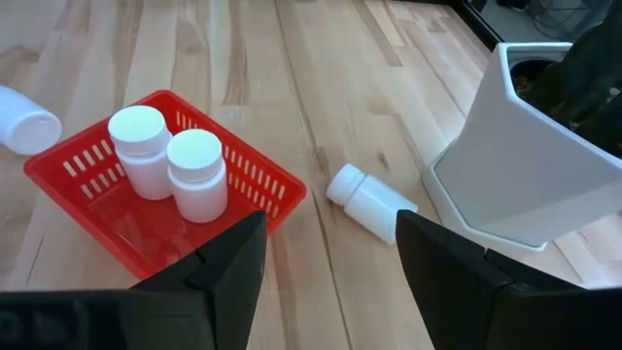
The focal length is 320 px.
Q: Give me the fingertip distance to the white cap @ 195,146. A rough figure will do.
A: It's 5in.
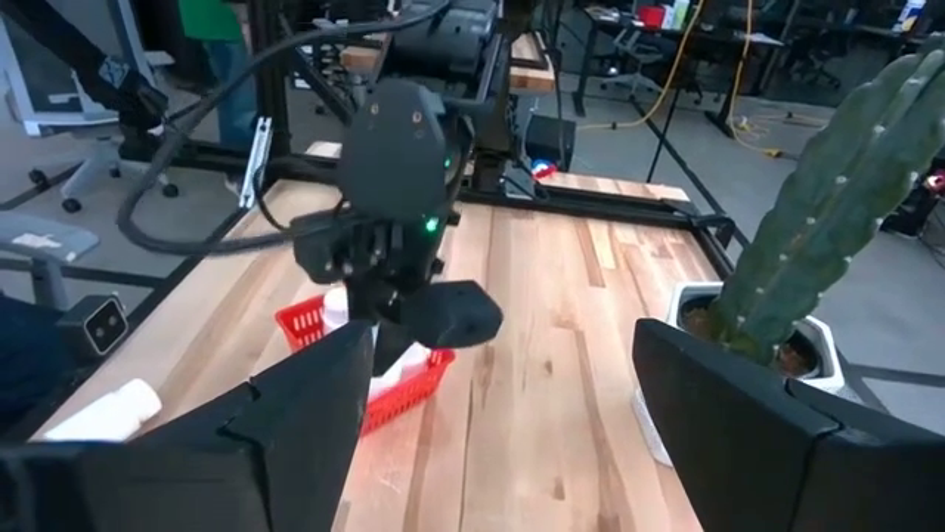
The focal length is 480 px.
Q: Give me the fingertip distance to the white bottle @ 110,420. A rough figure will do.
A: It's 16in.
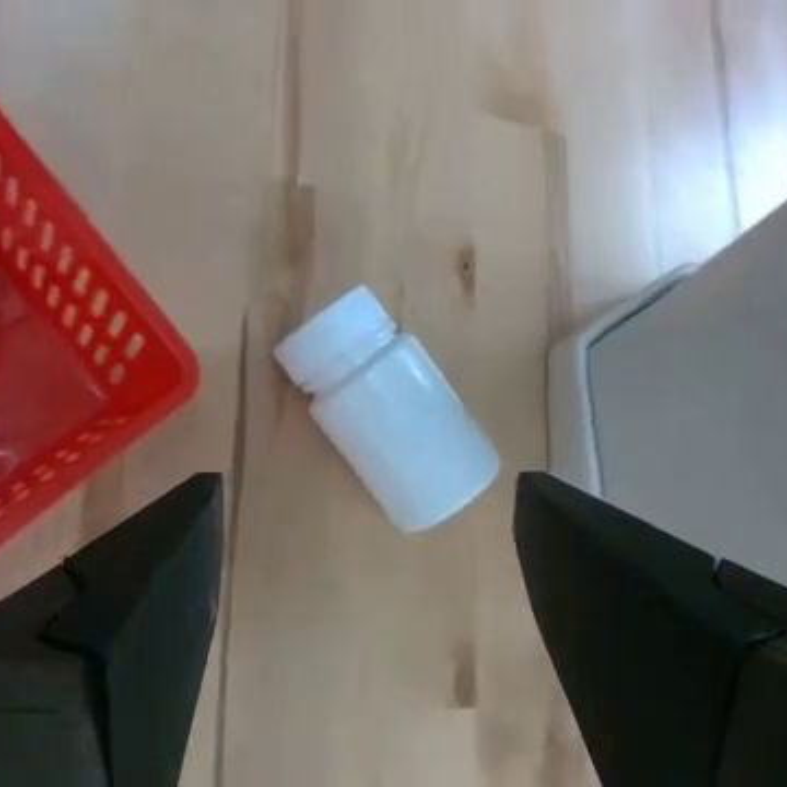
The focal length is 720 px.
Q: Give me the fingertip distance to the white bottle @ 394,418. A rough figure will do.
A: It's 4in.
